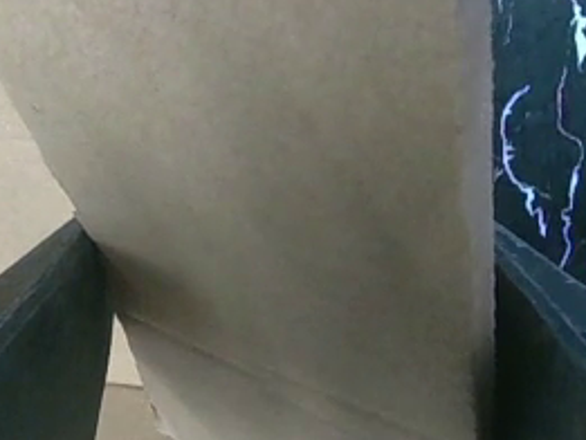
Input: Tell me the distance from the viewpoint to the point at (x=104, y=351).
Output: 14.4 cm, roughly.
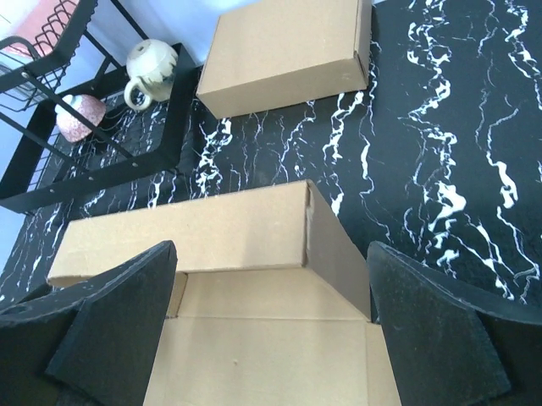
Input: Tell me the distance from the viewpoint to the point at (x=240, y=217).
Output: 23.7 cm, roughly.
